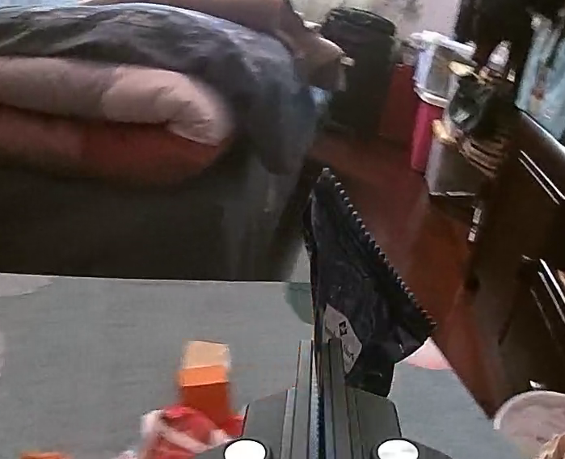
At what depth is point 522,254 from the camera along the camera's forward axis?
46.50 inches

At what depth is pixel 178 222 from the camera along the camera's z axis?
69.3 centimetres

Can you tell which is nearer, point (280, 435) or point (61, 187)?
point (280, 435)

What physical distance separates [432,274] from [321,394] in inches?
65.69

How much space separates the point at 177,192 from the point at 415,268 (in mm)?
1196

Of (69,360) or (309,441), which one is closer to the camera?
(309,441)

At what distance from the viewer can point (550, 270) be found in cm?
102.1

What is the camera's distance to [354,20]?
8.652ft

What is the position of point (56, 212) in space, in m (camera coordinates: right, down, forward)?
(-0.348, -0.025, 0.707)

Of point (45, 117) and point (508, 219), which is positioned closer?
point (45, 117)

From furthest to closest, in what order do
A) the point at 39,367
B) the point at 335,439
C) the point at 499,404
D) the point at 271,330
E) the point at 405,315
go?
the point at 499,404
the point at 271,330
the point at 39,367
the point at 405,315
the point at 335,439

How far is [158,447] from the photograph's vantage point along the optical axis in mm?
294

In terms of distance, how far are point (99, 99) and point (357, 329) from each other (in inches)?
24.32

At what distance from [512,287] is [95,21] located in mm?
1146

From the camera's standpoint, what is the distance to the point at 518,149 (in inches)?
53.32

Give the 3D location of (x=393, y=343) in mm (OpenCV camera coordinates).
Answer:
(29, 30, 127)

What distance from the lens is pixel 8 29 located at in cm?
66.3

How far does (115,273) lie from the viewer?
0.73 m

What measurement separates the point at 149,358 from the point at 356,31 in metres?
2.62

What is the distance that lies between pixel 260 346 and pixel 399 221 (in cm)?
163.2

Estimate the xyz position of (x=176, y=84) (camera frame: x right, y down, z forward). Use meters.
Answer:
(-0.141, -0.190, 0.624)

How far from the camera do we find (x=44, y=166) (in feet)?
2.23

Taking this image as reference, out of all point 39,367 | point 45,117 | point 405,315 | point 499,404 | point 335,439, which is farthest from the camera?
point 499,404
